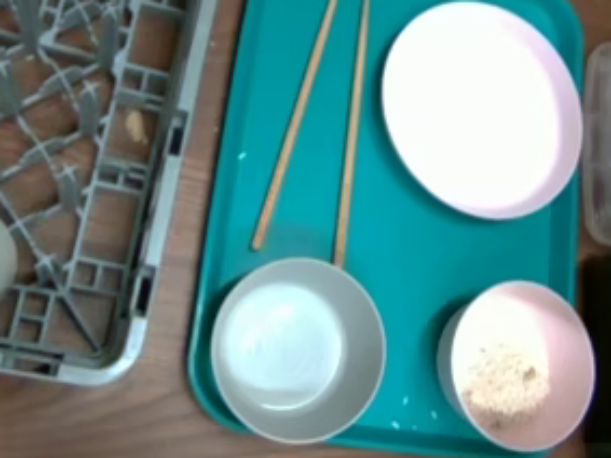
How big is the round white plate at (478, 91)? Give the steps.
True size ≈ 18.6 cm
Edges: (432, 9), (532, 210)
Apparent size = √((532 - 432)² + (210 - 9)²) = 225 px
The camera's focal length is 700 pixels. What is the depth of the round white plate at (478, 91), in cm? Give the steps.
Distance = focal length × true size / apparent size = 700 × 18.6 / 225 = 57.9 cm
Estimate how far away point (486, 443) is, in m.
0.535
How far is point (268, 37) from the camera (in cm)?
55.7
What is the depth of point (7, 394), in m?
0.455
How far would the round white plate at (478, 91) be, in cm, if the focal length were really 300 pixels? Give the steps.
Distance = focal length × true size / apparent size = 300 × 18.6 / 225 = 24.8 cm
